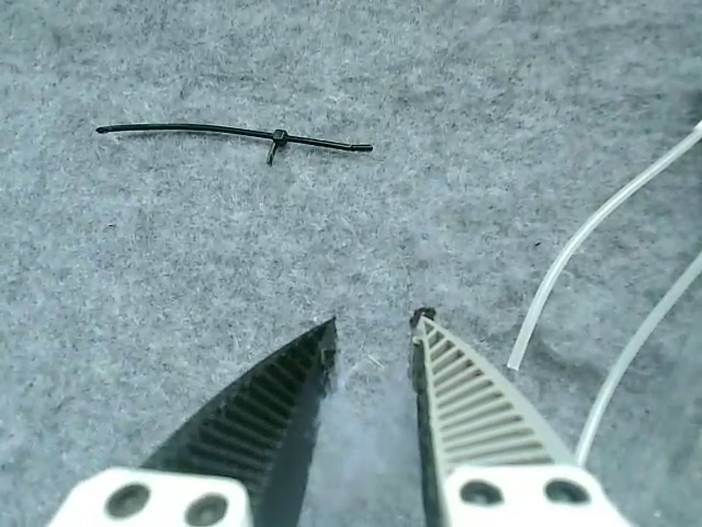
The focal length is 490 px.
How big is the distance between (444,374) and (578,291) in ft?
0.237

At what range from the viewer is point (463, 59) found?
0.176 m

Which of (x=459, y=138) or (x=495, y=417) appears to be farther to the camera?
(x=459, y=138)

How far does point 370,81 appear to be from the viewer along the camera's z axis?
182 mm

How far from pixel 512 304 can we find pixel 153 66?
0.167 meters

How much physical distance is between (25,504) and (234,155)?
152 millimetres

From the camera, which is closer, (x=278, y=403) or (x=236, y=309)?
(x=278, y=403)

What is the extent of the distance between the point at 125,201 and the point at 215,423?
131 mm

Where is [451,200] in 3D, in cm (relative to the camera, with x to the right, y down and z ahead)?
(3.4, -2.1, 16.9)

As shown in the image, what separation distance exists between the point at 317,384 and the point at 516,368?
71mm

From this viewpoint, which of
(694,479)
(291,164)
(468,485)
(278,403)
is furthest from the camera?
(291,164)

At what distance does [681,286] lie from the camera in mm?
152

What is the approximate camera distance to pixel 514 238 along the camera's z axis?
163 millimetres

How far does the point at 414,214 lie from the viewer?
6.73 inches

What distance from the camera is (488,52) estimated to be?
17.4cm

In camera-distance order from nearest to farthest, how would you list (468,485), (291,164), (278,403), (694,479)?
(468,485) < (278,403) < (694,479) < (291,164)

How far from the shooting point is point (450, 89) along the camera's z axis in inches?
6.89

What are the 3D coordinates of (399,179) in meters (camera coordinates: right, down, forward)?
(0.017, -0.029, 0.174)

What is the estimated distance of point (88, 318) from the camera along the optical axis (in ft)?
0.626

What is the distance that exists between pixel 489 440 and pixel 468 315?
7.7cm

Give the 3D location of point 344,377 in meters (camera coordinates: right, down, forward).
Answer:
(-0.002, 0.039, 0.168)

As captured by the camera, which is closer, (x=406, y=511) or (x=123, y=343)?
(x=406, y=511)

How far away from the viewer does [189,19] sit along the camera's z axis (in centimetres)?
20.1
